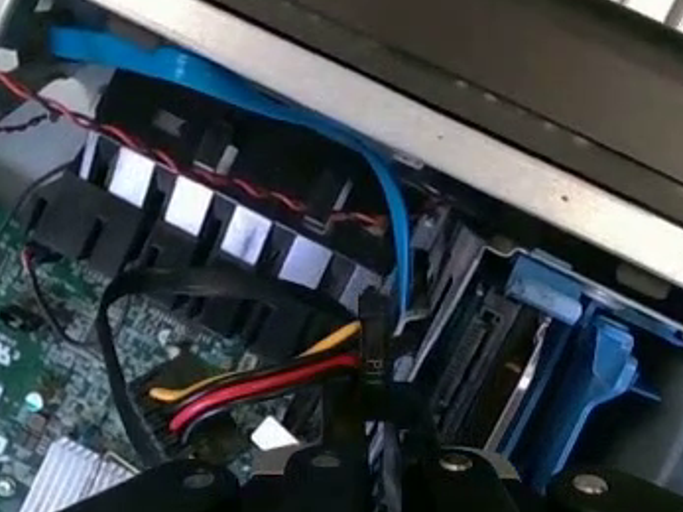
Input: Please report the distance between the lens and the point at 71,383.
Output: around 0.337 metres
Input: Find the depth of the point at 184,199.
Output: around 0.242 metres
Input: If I'm looking through this camera, how far away is the point at 158,308?
Output: around 0.329 metres
Input: Which is nearer to the camera, would you say: the point at 189,278 or the point at 117,469?
Output: the point at 189,278
